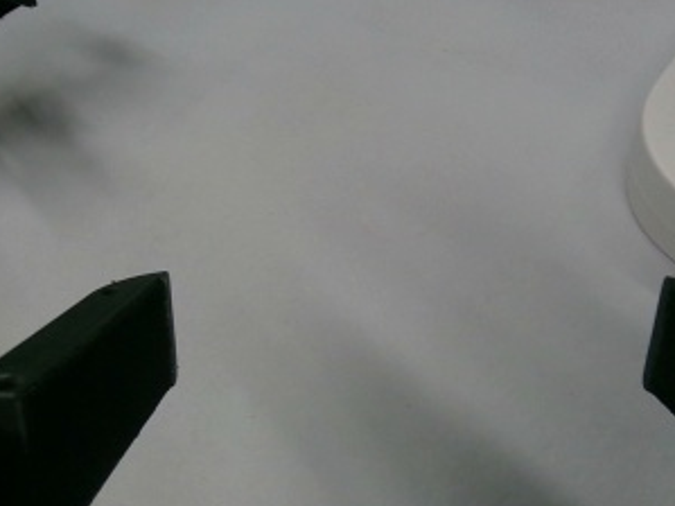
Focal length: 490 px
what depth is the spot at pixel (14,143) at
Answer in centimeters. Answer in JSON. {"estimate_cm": 33.5}
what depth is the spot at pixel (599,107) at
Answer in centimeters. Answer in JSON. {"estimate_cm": 20.1}
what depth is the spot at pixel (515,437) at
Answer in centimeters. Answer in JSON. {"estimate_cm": 14.5}
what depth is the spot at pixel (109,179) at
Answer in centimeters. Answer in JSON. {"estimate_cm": 27.9}
